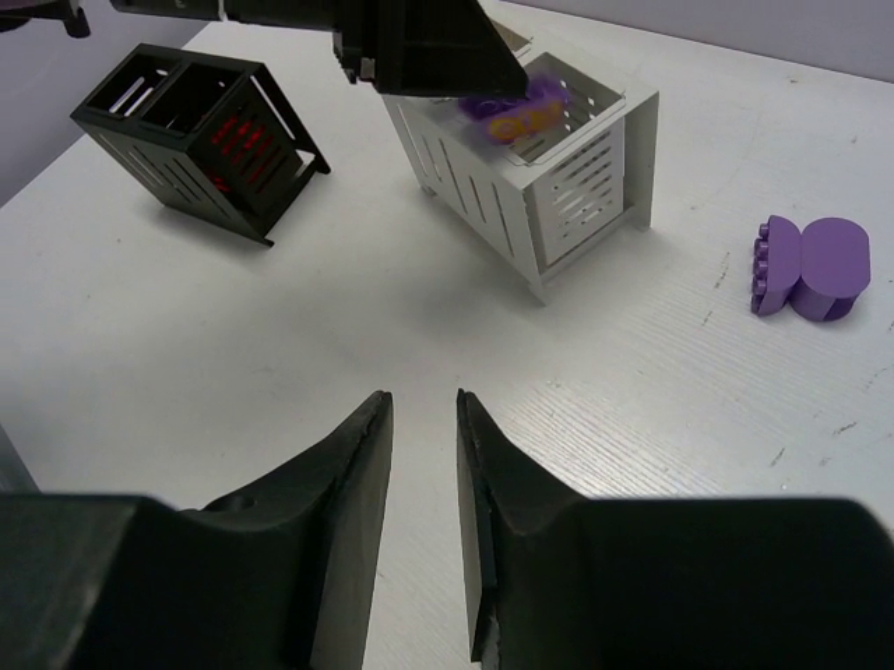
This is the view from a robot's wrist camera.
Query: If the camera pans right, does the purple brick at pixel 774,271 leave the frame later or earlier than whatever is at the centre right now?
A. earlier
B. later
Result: B.
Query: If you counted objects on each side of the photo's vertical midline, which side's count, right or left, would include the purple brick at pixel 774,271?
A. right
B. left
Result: A.
